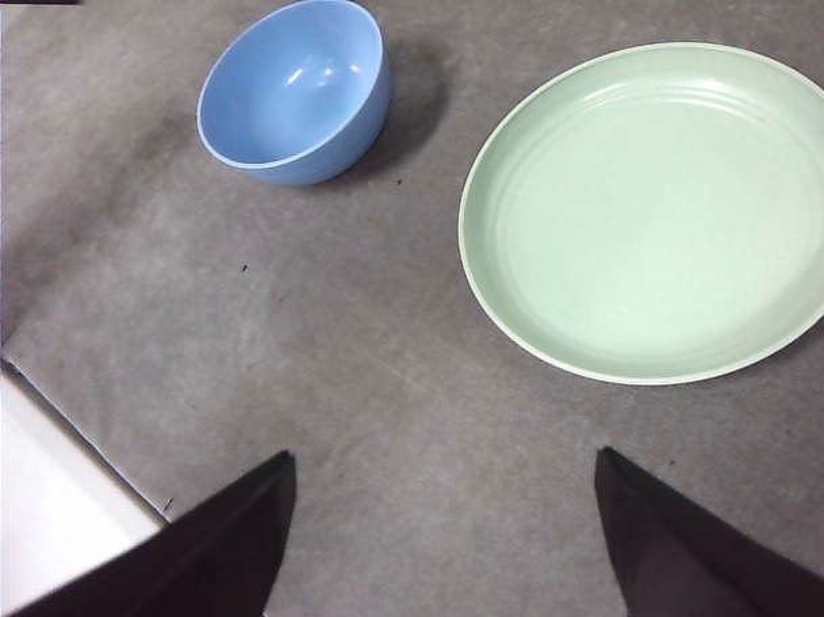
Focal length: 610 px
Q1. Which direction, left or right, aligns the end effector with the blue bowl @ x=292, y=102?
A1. Left

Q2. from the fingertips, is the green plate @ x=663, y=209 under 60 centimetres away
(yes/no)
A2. Yes

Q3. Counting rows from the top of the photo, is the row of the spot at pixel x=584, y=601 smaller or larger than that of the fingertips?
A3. Larger

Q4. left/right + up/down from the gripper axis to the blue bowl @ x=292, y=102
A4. Left: 4.4 inches / up: 2.4 inches

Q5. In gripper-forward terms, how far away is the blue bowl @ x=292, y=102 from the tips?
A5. 15.0 inches

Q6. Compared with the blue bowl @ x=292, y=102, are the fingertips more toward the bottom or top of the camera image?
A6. Bottom

